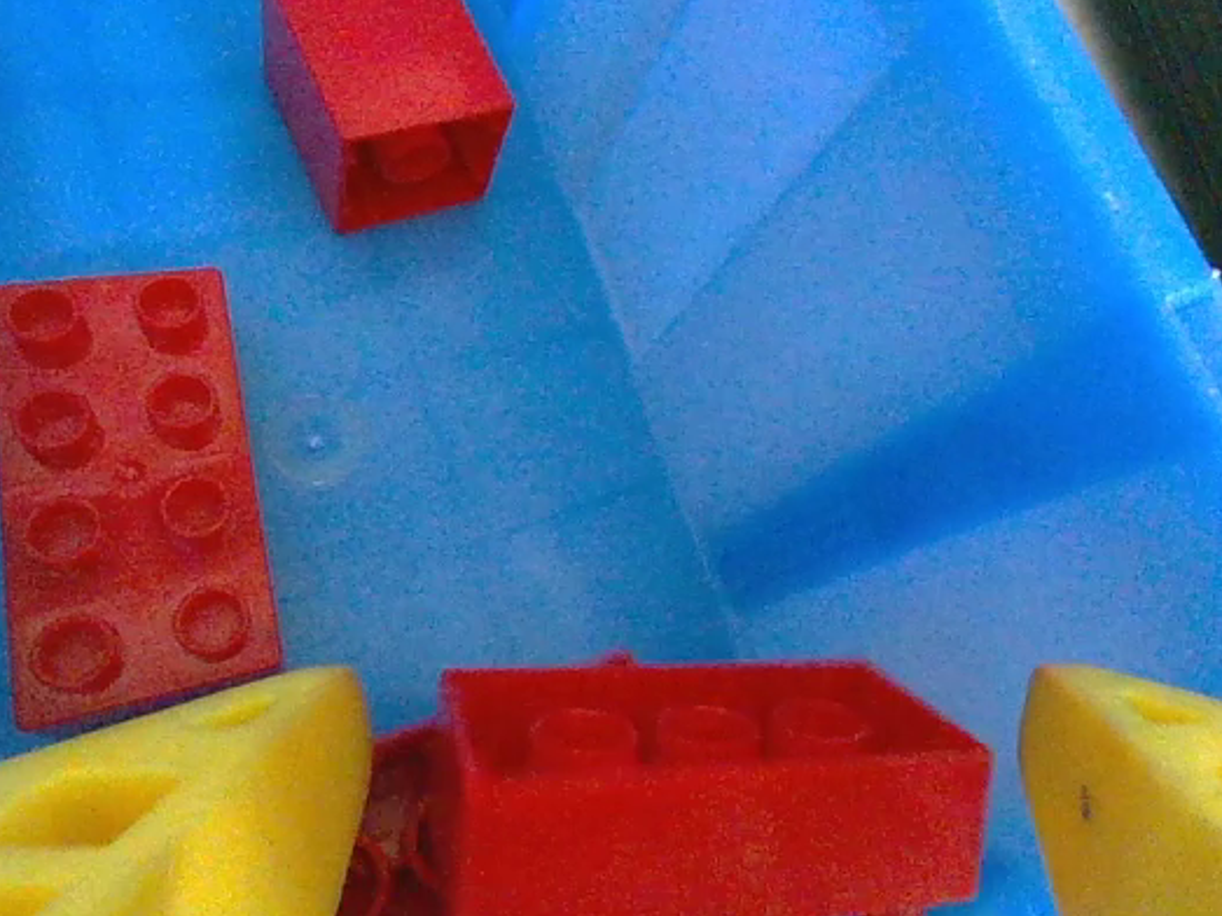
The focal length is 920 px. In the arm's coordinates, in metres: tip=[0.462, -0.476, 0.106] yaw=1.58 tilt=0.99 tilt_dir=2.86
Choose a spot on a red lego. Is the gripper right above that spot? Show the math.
Red lego: pixel (711, 793)
Spot straight below the gripper: (692, 719)
Gap right in the image ≈ -0.002 m
Gap up in the image ≈ -0.007 m
Image right, in the arm's axes = (cos(yaw), sin(yaw)) = (cos(1.58), sin(1.58)) = (-0.009, 1.000)
Image up, in the arm's axes = (-sin(yaw), cos(yaw)) = (-1.000, -0.009)
Move = gap right · image right + gap up · image up = -0.002 · (-0.009, 1.000) + (-0.007) · (-1.000, -0.009) = (0.007, -0.002) m
Target = tip + move = (0.462, -0.476) + (0.007, -0.002) = (0.469, -0.478) m
Distance to move = √(0.007² + (-0.002)²) = 0.007 m
Lined up (within 0.02 m)? 0.007 < 0.02, so yes
